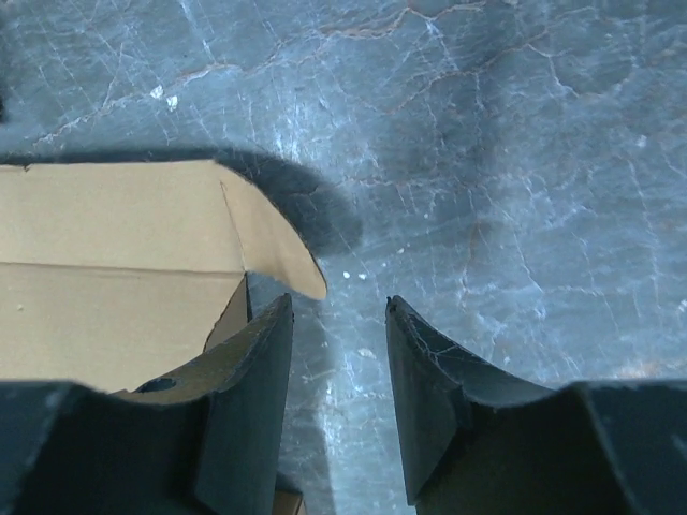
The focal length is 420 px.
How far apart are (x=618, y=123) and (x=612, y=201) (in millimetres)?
28

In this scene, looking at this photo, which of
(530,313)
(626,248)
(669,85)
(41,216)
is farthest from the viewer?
(41,216)

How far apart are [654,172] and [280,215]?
0.449ft

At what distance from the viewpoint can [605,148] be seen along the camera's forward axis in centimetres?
14.4

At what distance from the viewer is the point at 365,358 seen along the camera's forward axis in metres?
0.216

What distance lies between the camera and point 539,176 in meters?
0.153

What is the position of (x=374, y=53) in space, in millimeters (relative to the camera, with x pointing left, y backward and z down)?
(-11, -146, -72)

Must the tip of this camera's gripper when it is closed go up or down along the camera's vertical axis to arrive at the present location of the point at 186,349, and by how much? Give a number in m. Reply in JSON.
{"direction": "down", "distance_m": 0.031}

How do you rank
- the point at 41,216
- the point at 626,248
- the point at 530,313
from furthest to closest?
the point at 41,216, the point at 530,313, the point at 626,248

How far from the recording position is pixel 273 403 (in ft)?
0.336

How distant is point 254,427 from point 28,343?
242mm

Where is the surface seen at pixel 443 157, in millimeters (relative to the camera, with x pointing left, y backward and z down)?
(-38, -158, -38)

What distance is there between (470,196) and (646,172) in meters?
0.060

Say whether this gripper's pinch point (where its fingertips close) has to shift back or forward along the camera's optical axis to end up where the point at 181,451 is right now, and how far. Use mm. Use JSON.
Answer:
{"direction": "back", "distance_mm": 97}

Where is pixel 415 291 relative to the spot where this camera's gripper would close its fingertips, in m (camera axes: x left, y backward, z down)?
(-0.034, -0.040, -0.002)

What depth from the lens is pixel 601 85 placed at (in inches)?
5.33

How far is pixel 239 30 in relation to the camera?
0.152 metres

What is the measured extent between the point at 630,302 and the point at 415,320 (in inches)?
4.31

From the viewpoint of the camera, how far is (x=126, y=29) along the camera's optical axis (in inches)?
6.33

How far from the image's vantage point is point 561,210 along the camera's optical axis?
0.157 m

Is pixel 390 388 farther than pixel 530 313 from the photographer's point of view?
Yes

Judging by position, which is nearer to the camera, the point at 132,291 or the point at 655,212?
the point at 655,212

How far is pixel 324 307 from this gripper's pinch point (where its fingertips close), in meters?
0.057

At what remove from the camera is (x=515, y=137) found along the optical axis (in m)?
0.149

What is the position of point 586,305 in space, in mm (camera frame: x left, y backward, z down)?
(-102, -174, 19)

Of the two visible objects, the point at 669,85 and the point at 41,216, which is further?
the point at 41,216

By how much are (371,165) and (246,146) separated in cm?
5.3
